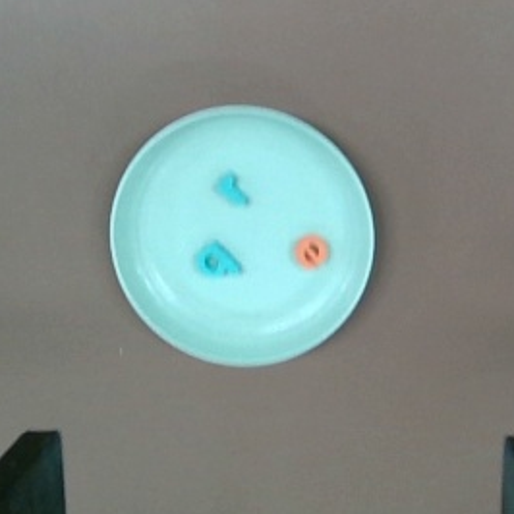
The breadth of the blue plate is about 8 inches.
Measured from the camera, the blue plate is 23 inches away.
